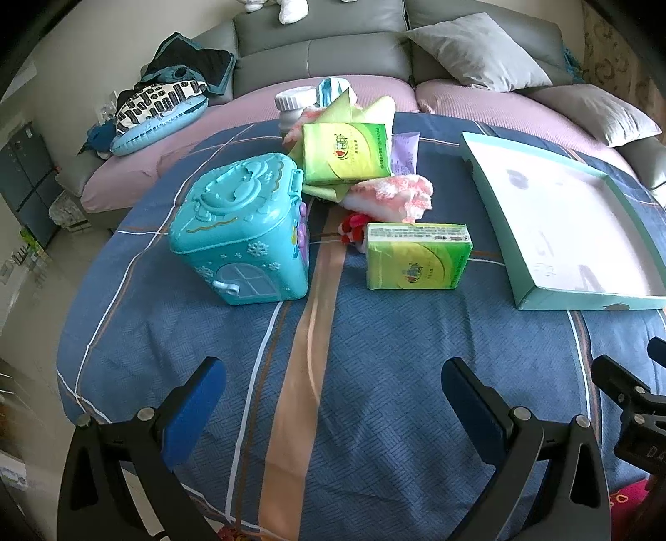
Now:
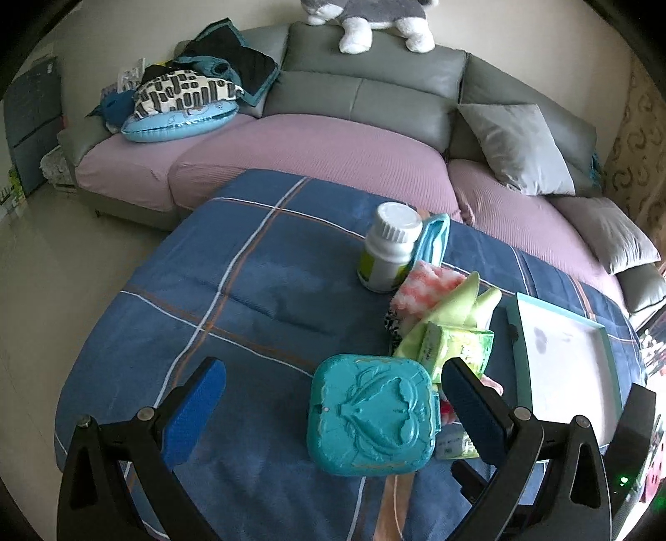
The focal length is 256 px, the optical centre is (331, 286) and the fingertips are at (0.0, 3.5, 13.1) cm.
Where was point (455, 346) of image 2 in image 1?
[324, 134]
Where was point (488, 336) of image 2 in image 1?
[373, 126]
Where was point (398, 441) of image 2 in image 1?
[233, 200]
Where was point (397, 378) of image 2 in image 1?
[248, 162]
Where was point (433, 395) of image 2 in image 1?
[291, 169]
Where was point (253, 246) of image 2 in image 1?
[202, 169]
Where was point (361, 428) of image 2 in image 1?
[204, 200]
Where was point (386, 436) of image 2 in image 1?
[221, 198]
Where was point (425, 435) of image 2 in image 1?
[266, 192]
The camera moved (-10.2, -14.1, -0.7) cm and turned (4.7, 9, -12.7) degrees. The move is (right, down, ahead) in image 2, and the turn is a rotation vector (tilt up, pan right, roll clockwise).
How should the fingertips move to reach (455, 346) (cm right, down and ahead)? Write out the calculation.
Match in image 1: (324, 134)
Lens distortion: too large to triangulate
Depth by eye: about 17.4 cm
Right of the camera: about 9.4 cm
Down from the camera: about 4.5 cm
From the fingertips = (right, down, depth) - fingertips = (9.4, 4.5, 17.4) - (0.0, 3.5, 13.1) = (9.4, 1.0, 4.3) cm
Between the fingers? no
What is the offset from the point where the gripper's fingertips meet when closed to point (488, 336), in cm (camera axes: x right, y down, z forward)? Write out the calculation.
Match in image 1: (373, 126)
Lens distortion: too large to triangulate
Depth by eye: about 18.2 cm
Right of the camera: about 13.0 cm
Down from the camera: about 4.1 cm
From the fingertips = (right, down, depth) - fingertips = (13.0, 4.1, 18.2) - (0.0, 3.5, 13.1) = (13.0, 0.6, 5.1) cm
Between the fingers? no
